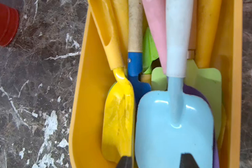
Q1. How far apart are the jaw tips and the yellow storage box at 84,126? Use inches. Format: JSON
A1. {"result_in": 5.0}

